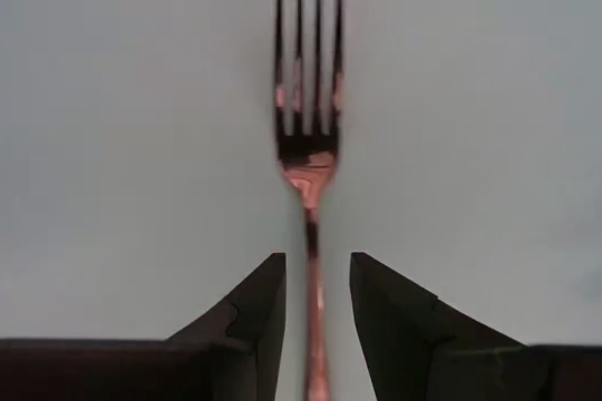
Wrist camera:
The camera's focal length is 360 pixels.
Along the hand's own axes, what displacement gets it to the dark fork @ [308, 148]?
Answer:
Left by 1mm, then up by 29mm, then forward by 37mm
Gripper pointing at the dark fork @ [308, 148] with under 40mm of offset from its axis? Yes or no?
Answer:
Yes
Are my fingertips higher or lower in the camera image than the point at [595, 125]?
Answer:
Lower
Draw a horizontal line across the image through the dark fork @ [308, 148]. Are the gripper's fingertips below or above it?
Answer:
Below
